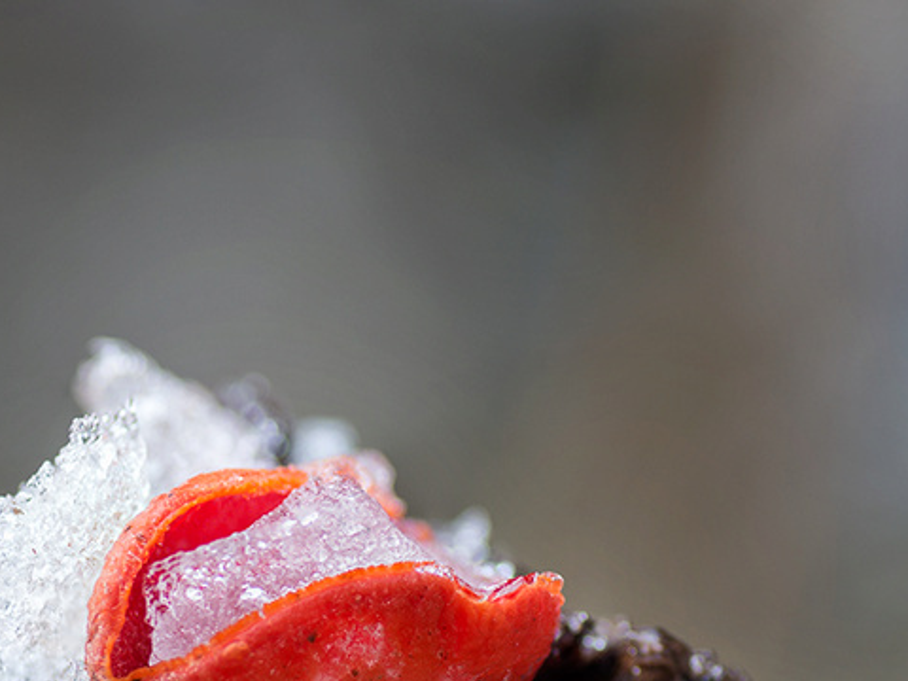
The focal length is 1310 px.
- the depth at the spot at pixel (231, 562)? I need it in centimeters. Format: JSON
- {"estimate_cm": 8.4}
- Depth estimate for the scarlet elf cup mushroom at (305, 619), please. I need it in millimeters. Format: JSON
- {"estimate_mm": 79}
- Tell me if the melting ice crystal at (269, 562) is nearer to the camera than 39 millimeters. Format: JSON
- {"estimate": false}
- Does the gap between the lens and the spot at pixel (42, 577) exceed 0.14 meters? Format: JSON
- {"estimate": false}
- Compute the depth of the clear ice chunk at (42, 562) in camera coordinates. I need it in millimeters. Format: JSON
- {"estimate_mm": 90}
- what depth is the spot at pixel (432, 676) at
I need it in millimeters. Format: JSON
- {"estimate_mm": 85}
